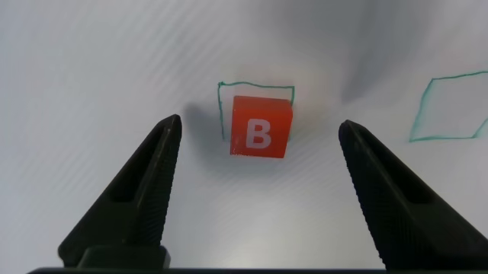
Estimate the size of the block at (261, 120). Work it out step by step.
Real size ≈ 3.2 cm
Endpoints: (259, 156), (263, 97)
Size in pixels = √((263 − 259)² + (156 − 97)²) = 59 px
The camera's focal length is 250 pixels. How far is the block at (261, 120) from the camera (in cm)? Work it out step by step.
Depth = focal length × real size / size in pixels = 250 × 3.2 / 59 = 13.6 cm
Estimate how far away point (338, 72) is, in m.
0.125
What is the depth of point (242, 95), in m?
0.133
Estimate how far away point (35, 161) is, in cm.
16.0
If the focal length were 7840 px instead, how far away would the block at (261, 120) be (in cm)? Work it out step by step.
Depth = focal length × real size / size in pixels = 7840 × 3.2 / 59 = 425.2 cm
